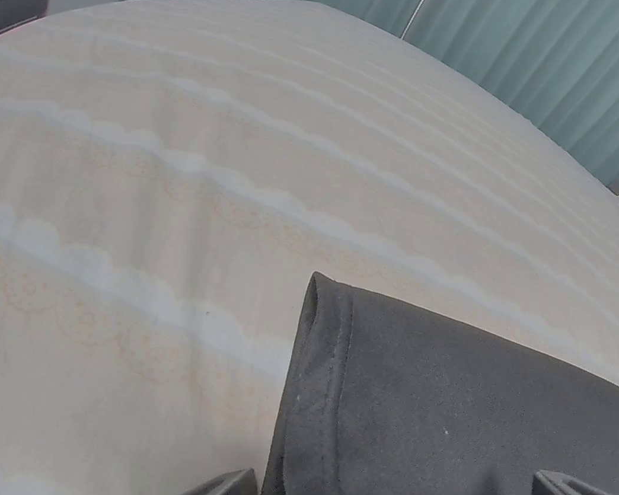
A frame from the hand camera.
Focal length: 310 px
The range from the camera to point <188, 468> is 0.074m.
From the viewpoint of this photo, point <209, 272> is 0.122m away.
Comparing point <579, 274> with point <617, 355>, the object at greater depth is point <579, 274>.
